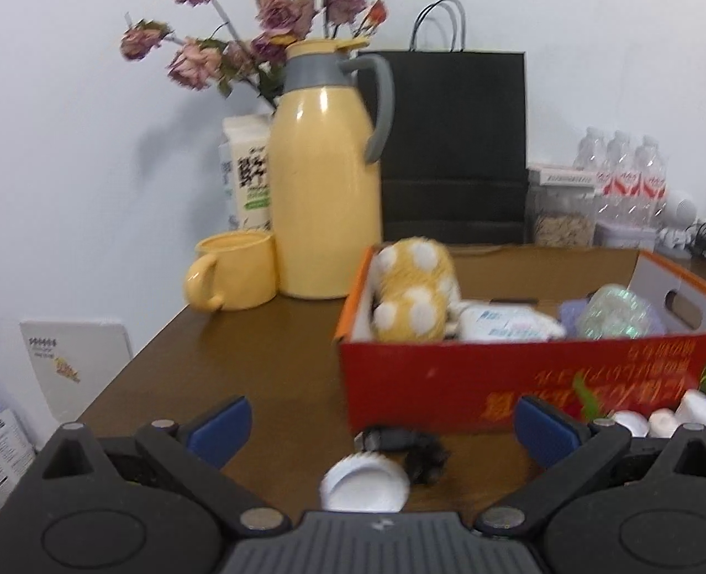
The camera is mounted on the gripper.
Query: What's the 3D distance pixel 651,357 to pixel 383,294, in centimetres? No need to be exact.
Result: 21
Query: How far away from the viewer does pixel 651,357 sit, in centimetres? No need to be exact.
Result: 21
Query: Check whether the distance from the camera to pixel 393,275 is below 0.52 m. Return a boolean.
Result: true
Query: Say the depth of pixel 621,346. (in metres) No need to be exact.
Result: 0.21
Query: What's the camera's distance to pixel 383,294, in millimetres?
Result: 331
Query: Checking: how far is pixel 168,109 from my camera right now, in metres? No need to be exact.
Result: 0.69
